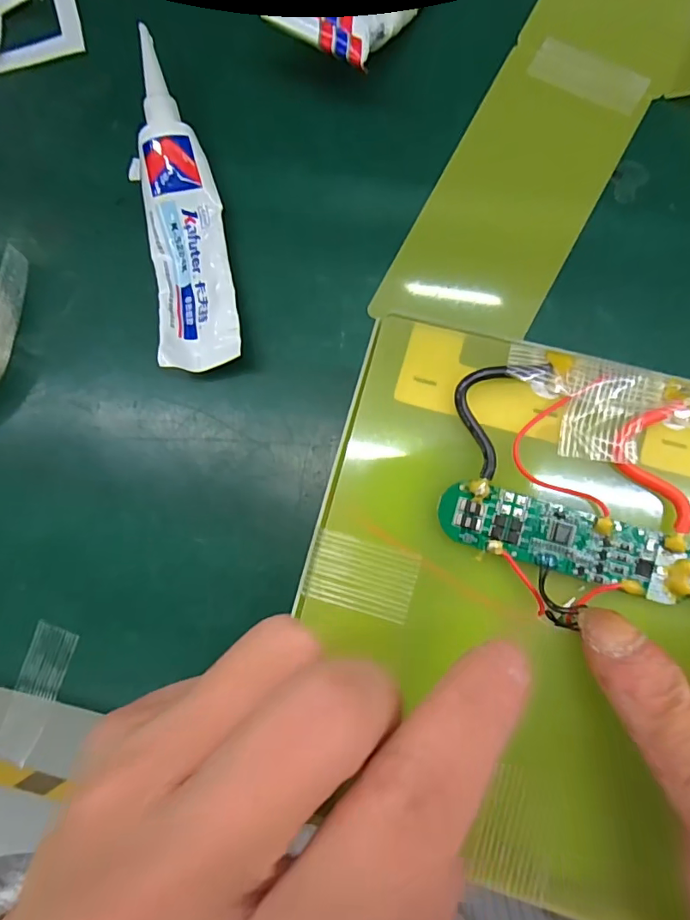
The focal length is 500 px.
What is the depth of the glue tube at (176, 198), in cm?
22.6
